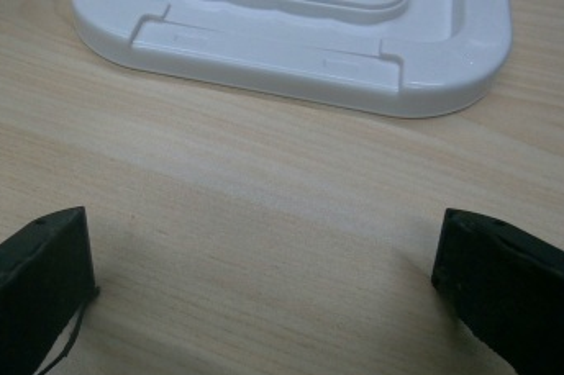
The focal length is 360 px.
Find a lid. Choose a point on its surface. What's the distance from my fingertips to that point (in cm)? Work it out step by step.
Where the fingertips would meet: at (258, 217), depth ≈ 11.2 cm
Lid: at (294, 56), depth ≈ 12.3 cm
Forward = object depth - fingertip depth = 12.3 - 11.2 = 1.1 cm
Right of the fingertips ≈ 1.3 cm
Down from the fingertips ≈ -5.5 cm
Distance = √(forward² + right² + down²) = √(1.1² + 1.3² + (-5.5)²) = 5.8 cm
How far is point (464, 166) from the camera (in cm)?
11.5
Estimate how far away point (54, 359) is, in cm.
8.8
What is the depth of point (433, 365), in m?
0.088
